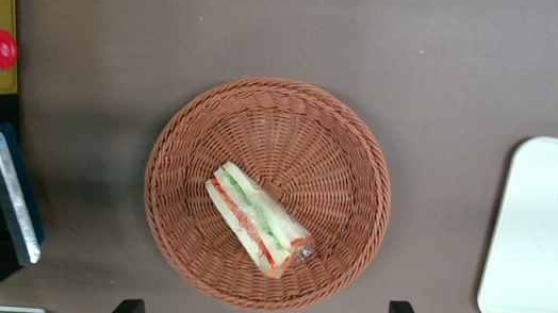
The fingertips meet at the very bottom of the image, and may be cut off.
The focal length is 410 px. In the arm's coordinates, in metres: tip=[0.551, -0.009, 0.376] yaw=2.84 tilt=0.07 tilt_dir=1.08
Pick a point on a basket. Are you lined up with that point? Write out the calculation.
Basket: pixel (301, 144)
Spot straight below the gripper: (293, 148)
Error right in the picture ≈ 0.011 m
Error up in the picture ≈ 0.006 m
Picture right, in the arm's axes = (cos(yaw), sin(yaw)) = (cos(2.84), sin(2.84)) = (-0.955, 0.297)
Picture up, in the arm's axes = (-sin(yaw), cos(yaw)) = (-0.297, -0.955)
Move = error right × picture right + error up × picture up = 0.011 × (-0.955, 0.297) + 0.006 × (-0.297, -0.955) = (-0.012, -0.002) m
New position = tip + move = (0.551, -0.009) + (-0.012, -0.002) = (0.539, -0.011) m
Distance to move = √((-0.012)² + (-0.002)²) = 0.012 m
Lined up (within 0.02 m)? 0.012 < 0.02, so yes
